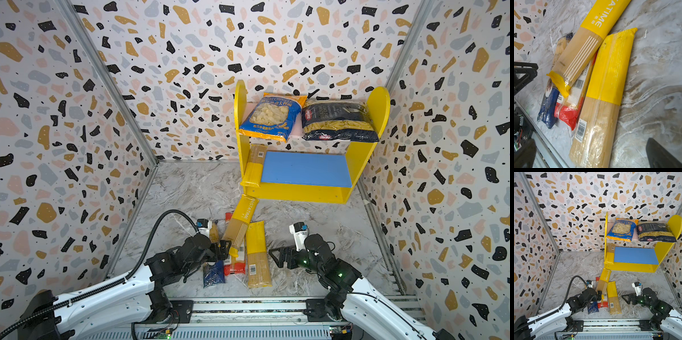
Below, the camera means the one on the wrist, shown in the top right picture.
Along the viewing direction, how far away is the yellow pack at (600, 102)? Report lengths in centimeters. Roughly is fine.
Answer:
22 centimeters
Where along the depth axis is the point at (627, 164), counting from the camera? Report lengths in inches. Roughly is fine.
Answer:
7 inches
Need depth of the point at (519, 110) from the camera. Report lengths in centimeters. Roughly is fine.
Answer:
46 centimeters
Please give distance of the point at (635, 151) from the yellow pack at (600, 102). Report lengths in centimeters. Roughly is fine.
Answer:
9 centimeters
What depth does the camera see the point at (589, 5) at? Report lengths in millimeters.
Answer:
375 millimeters
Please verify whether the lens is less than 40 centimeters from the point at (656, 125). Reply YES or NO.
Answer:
YES
